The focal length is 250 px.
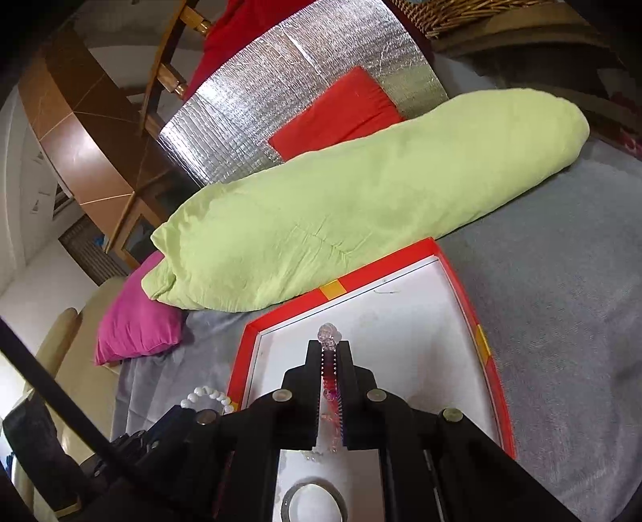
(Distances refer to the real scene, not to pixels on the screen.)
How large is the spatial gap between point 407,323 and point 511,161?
21.7 cm

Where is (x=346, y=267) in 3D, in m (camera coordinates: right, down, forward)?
(0.027, -0.020, 0.316)

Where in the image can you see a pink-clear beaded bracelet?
(329, 341)

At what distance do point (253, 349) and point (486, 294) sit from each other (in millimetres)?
289

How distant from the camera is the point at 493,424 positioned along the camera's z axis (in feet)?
0.369

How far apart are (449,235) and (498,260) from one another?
0.247ft

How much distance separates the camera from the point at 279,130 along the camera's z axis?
0.722 metres

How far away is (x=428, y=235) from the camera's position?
0.261m

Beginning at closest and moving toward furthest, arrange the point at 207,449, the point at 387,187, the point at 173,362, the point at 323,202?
1. the point at 207,449
2. the point at 387,187
3. the point at 323,202
4. the point at 173,362

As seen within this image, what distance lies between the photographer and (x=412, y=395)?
164mm

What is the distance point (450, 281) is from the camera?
0.209 meters

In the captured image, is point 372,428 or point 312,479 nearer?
point 372,428

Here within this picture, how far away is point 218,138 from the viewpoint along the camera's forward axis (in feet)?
2.456

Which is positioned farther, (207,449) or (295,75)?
(295,75)

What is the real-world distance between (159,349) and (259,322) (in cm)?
39.3

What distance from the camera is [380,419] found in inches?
2.82

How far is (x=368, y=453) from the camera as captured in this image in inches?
5.90

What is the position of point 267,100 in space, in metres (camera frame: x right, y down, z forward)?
(-0.199, -0.623, 0.658)
